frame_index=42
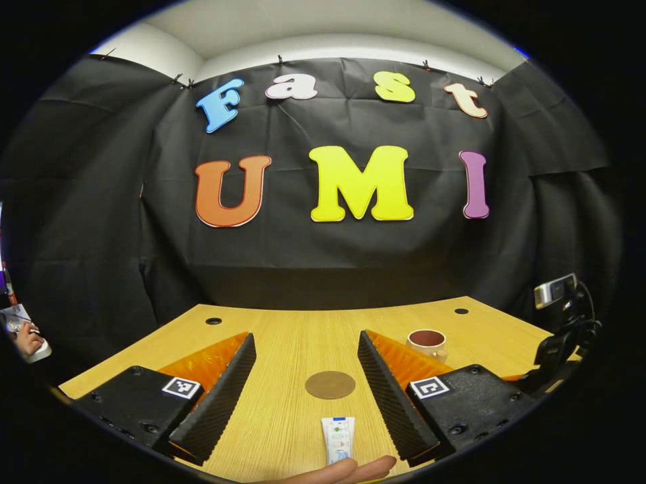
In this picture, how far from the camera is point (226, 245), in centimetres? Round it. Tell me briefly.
65 cm or so.

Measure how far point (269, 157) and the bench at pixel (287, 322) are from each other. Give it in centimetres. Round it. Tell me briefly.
~60 cm

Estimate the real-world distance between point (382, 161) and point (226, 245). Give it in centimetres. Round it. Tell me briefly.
Straight line: 60 cm.

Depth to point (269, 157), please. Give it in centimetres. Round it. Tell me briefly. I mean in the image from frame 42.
67 cm or so.

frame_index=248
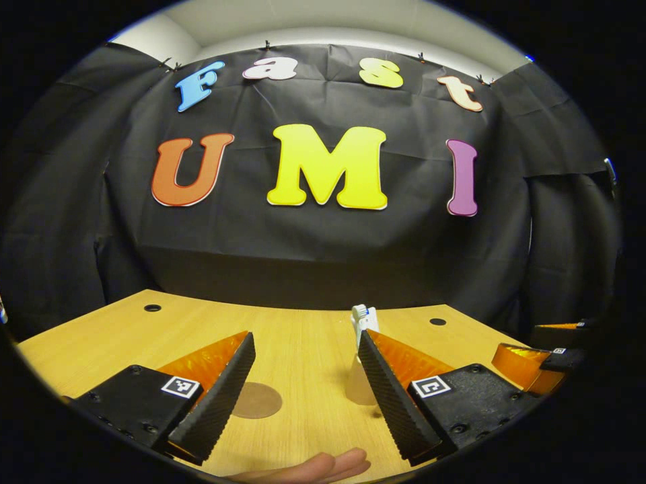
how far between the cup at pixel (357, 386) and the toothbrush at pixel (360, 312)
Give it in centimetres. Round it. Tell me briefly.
Just about 12 cm.

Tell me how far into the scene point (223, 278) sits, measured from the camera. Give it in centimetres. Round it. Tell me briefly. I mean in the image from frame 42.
65 cm, roughly.

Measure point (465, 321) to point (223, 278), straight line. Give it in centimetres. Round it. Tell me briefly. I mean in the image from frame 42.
79 cm

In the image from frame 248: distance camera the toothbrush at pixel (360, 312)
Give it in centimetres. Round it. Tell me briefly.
Depth: 25 cm.

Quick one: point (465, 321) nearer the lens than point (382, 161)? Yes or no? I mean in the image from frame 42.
Yes

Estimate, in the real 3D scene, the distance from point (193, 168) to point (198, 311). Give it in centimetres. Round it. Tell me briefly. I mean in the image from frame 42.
Around 57 cm.

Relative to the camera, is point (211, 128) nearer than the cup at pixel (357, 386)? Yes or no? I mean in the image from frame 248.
No

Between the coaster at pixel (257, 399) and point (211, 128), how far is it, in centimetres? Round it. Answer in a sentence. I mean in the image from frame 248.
That's roughly 80 cm.

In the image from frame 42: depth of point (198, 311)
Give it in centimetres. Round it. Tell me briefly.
About 59 cm.

